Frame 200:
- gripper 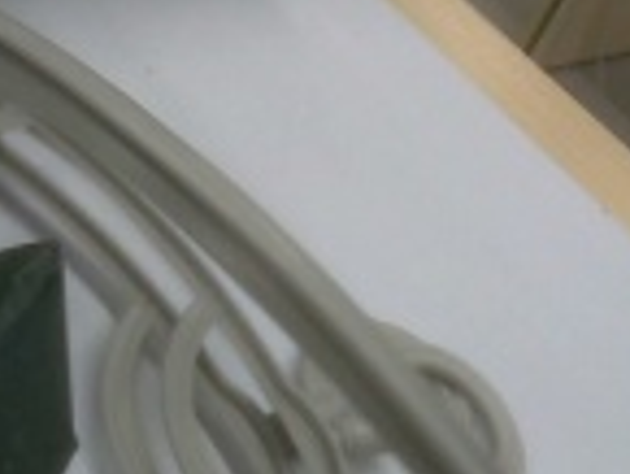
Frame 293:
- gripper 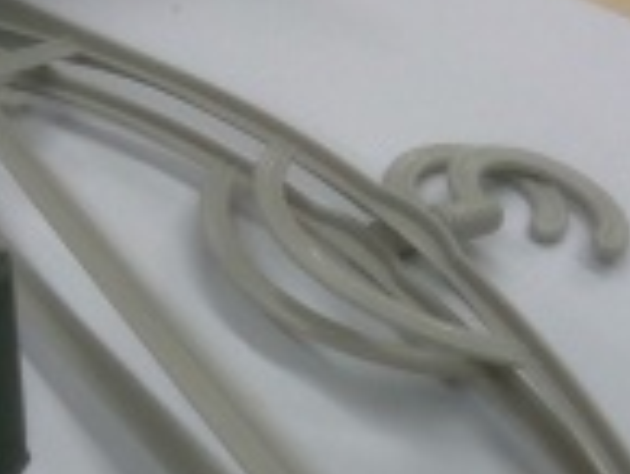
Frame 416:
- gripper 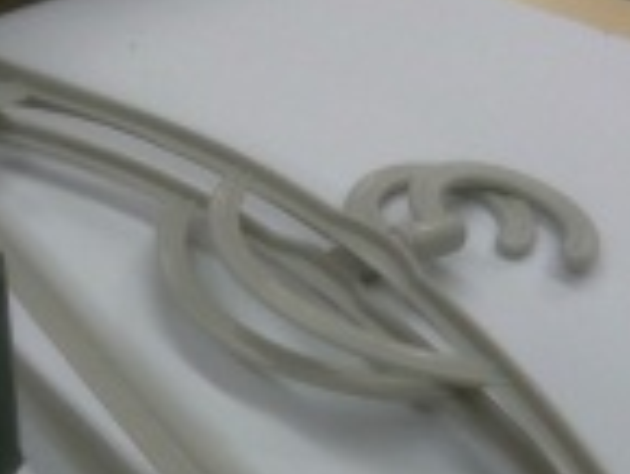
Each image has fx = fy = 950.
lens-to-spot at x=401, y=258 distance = 0.277 m
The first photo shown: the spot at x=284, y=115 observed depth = 0.427 m
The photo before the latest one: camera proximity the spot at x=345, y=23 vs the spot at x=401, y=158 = the spot at x=401, y=158
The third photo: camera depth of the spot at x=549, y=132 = 0.382 m
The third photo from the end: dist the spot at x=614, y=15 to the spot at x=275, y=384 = 1.919 m
